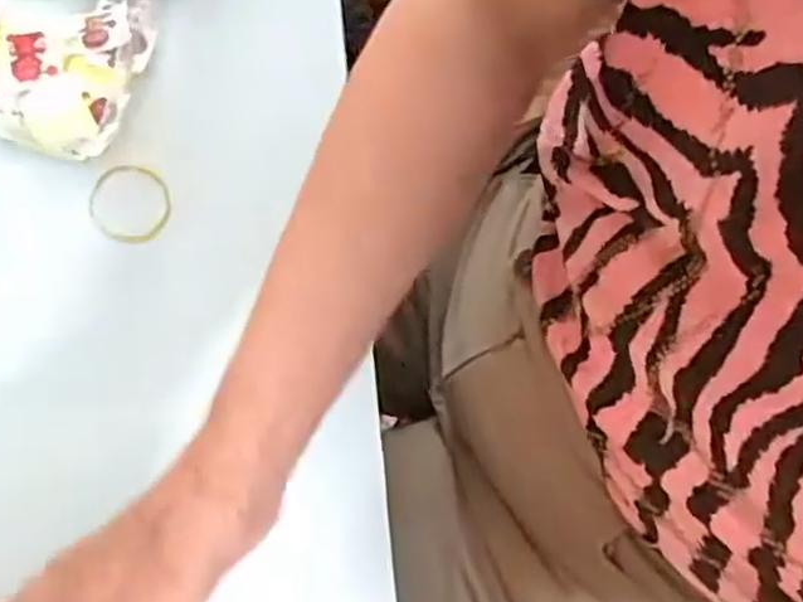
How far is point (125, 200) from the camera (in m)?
0.432
